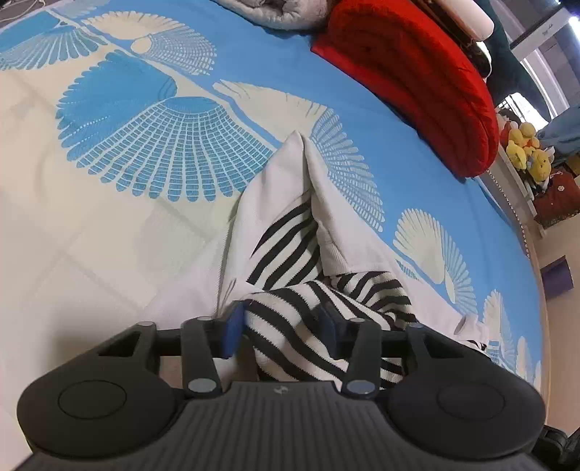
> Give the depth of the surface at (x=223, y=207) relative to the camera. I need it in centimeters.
approximately 22.5cm
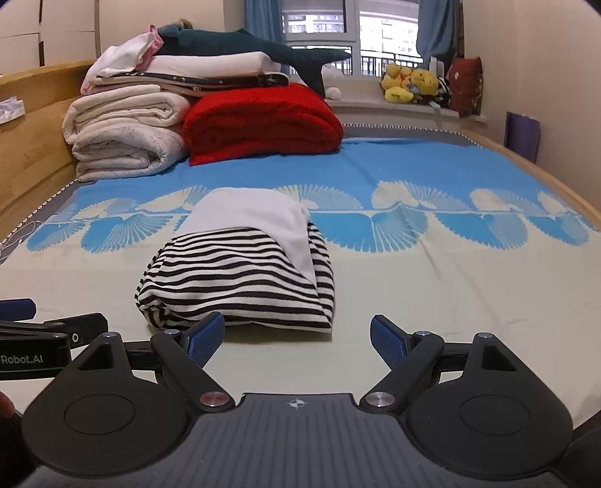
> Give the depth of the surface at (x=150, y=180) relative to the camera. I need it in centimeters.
approximately 88.0cm
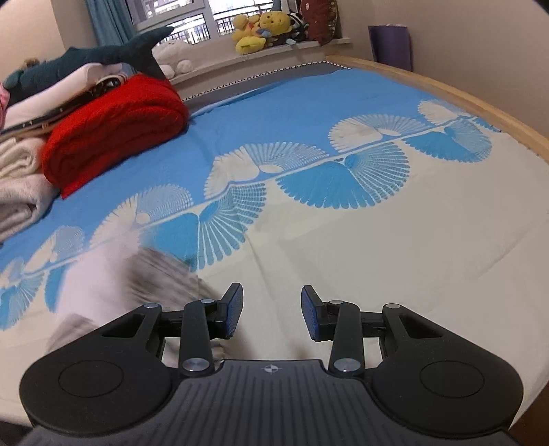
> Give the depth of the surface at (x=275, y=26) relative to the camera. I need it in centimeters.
approximately 108.3cm
